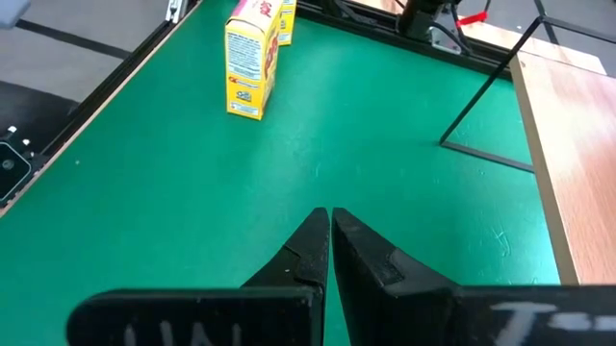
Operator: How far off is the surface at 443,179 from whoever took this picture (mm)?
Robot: Approximately 388 mm.
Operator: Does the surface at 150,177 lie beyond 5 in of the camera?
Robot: Yes.
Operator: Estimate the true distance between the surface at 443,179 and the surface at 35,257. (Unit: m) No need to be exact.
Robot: Approximately 0.42 m.
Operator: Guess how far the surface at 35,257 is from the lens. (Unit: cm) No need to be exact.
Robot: Approximately 26 cm.
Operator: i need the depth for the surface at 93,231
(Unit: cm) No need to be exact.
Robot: Approximately 28 cm.
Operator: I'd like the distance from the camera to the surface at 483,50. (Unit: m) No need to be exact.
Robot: Approximately 0.54 m.
